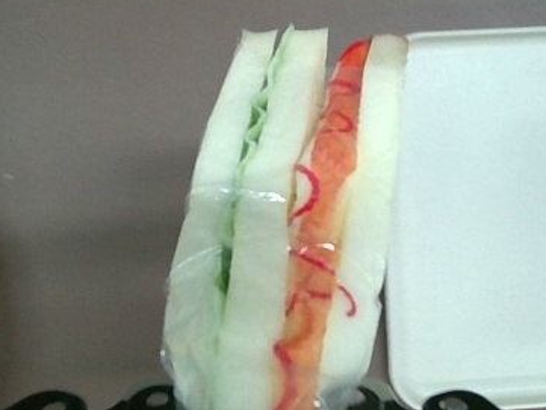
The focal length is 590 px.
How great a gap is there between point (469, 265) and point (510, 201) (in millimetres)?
53

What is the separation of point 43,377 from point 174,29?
0.262m

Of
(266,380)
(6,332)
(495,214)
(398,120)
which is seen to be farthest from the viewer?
(6,332)

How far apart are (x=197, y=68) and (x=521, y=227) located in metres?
0.252

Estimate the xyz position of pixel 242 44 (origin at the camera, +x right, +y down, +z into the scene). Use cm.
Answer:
(-0.9, -4.8, 17.3)

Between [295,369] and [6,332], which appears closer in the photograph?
[295,369]

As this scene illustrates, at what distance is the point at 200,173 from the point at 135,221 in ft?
0.947

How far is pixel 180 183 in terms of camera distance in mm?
416

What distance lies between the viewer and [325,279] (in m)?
0.126

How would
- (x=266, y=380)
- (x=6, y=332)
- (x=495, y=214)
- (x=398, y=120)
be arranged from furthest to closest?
(x=6, y=332) → (x=495, y=214) → (x=398, y=120) → (x=266, y=380)

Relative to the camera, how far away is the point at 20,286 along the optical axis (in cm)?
43.0

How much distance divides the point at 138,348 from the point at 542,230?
297 millimetres

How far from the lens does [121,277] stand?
42.5 centimetres

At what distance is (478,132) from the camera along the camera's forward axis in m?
0.398

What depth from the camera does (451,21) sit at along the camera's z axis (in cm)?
39.3

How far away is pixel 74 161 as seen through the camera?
419 millimetres

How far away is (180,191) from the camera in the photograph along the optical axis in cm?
41.7

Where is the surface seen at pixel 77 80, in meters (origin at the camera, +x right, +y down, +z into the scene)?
(-0.135, -0.087, 0.413)

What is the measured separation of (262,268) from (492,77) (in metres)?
0.324

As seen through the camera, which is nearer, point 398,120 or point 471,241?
point 398,120

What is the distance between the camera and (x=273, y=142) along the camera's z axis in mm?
141

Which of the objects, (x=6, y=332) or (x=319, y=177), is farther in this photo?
(x=6, y=332)

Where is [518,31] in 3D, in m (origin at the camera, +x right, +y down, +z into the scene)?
(0.171, -0.121, 0.389)
